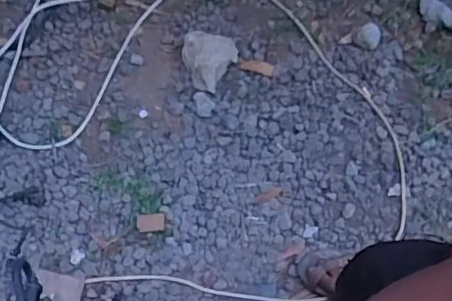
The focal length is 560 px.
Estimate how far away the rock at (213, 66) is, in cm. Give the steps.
Edge pixels: (209, 33), (209, 94)
Real size ≈ 15.3 cm
Size in the image = 94 - 33 = 61 px
Distance from the camera = focal length * real size / size in the image = 560 * 15.3 / 61 = 140.5 cm
